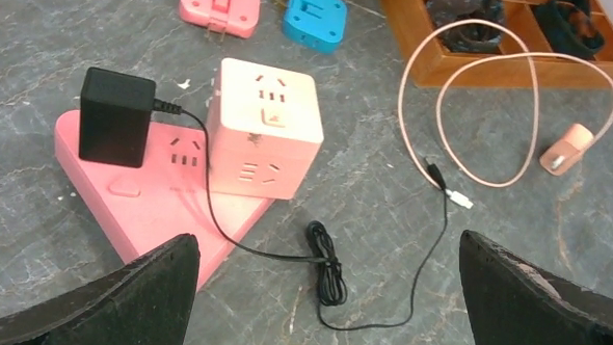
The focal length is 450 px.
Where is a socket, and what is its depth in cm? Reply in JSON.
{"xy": [263, 115], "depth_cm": 24.9}
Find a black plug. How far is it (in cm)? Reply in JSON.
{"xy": [116, 97], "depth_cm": 23.1}
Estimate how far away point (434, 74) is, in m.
0.443
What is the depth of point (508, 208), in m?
0.438
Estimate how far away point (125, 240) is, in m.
0.244
